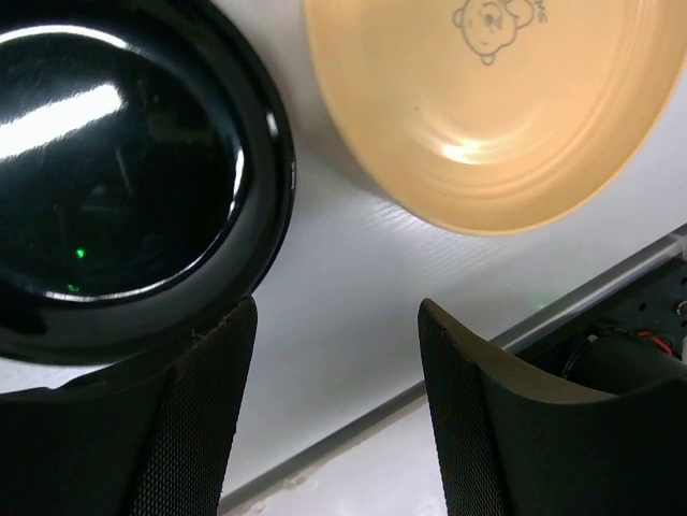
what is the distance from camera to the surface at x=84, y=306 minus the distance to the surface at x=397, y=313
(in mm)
roughly -65 millimetres
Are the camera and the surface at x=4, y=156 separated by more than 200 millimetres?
nope
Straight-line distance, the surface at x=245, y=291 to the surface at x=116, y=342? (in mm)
roughly 55 millimetres
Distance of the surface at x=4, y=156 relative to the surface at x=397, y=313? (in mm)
roughly 181 millimetres
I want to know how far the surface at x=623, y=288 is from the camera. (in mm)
roughly 291 millimetres
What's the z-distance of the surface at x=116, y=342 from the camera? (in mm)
roughly 169 millimetres
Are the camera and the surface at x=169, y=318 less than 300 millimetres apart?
yep
